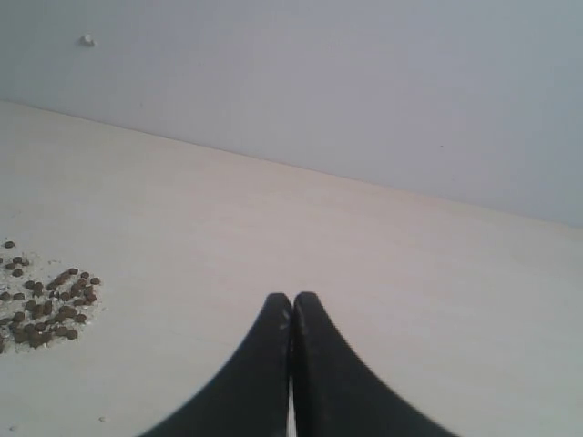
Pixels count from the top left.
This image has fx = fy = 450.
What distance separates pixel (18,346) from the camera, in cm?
Around 33.4 cm.
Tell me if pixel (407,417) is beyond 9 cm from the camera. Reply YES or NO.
NO
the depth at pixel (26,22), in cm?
The camera is 68.7 cm from pixel (26,22).
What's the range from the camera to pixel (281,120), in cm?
Depth: 66.6 cm.
